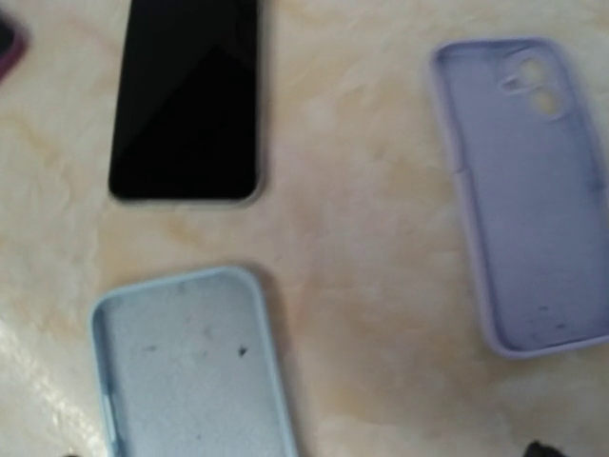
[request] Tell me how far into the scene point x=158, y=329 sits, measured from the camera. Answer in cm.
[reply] 20.3 centimeters
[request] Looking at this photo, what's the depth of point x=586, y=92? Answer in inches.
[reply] 8.9 inches
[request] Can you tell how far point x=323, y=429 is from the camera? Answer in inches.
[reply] 7.6 inches
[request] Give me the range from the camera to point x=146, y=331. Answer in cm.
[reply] 20.3 centimeters
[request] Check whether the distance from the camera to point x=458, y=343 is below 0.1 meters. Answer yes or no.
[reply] No
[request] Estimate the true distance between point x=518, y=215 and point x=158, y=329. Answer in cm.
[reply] 16.9 centimeters
